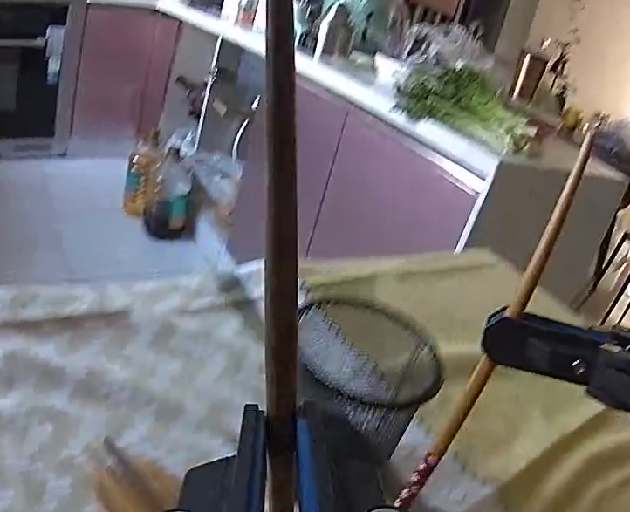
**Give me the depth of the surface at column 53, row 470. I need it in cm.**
26.1 cm

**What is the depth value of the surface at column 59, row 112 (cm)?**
222.3 cm

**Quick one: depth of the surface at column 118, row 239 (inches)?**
74.1 in

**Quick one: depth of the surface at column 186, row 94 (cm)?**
203.1 cm

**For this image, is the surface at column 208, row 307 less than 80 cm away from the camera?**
yes

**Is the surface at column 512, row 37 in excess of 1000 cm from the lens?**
no

